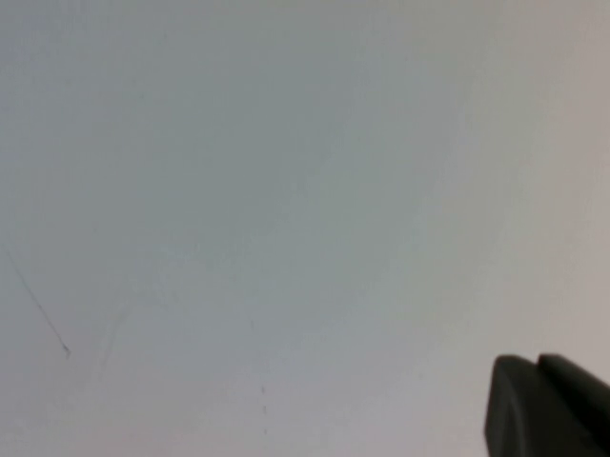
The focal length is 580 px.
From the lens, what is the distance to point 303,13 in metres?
0.400

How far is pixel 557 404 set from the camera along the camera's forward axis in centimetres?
9.3

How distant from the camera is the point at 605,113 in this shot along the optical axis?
1.470ft

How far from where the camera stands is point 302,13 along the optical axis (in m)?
0.400

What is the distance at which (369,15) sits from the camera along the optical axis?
0.405 metres
